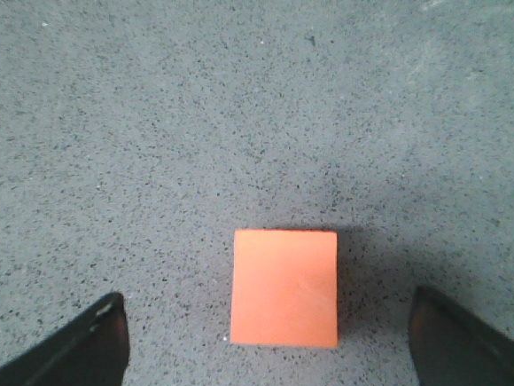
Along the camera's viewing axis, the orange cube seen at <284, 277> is 9.6 inches out.
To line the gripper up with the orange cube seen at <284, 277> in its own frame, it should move 0.2 inches to the right and 2.1 inches down.
